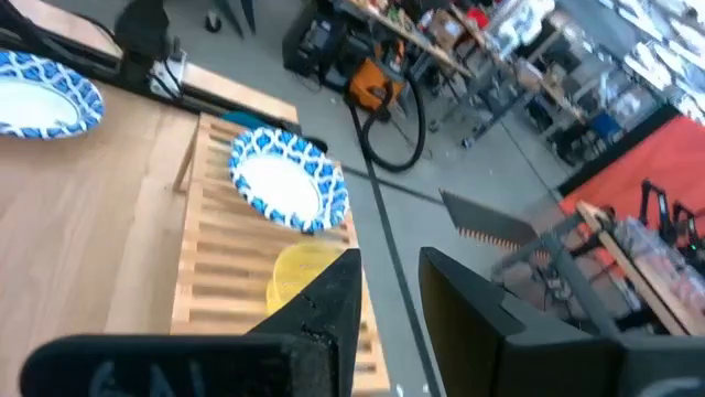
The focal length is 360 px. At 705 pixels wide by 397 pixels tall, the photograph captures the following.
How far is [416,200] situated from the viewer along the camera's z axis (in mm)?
2824

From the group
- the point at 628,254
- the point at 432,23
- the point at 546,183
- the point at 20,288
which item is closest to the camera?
the point at 20,288

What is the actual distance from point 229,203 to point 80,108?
1.205 feet

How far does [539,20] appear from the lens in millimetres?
3168

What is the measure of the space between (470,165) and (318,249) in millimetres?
3799

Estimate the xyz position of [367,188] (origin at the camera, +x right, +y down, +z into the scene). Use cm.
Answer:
(9.8, -9.3, 253.8)

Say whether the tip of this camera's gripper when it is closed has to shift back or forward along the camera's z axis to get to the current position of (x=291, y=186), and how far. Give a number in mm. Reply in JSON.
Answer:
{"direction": "forward", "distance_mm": 445}

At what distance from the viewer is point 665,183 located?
407.8 cm

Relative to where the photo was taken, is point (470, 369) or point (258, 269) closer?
point (470, 369)

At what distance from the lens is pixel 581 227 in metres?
2.60

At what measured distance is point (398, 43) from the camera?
10.301 feet

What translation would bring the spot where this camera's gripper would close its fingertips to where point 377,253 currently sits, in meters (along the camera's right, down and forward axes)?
(0.132, 0.293, 2.040)

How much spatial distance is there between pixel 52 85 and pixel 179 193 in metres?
0.27

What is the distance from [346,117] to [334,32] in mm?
679

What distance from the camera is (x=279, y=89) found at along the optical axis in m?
2.71

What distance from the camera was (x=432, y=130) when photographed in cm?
397.0

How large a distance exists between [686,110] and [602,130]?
3.638 ft

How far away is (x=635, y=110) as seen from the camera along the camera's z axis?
4907 mm

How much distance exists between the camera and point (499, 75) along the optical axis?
3.71 metres

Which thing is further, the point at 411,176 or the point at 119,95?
the point at 411,176

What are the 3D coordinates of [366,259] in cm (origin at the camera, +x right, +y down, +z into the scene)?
(7.3, 33.6, 205.5)

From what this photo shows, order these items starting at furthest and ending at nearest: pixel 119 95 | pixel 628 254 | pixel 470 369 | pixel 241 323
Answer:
pixel 628 254 > pixel 119 95 > pixel 241 323 > pixel 470 369

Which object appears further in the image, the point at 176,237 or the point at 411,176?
the point at 411,176

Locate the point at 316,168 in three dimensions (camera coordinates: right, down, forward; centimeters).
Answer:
(-5.9, -5.3, 57.6)

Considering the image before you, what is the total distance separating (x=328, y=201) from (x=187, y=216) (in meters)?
0.20

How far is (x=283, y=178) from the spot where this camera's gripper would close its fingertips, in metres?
0.46

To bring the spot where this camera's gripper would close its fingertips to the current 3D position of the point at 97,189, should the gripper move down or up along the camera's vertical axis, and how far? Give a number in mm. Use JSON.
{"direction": "up", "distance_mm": 37}
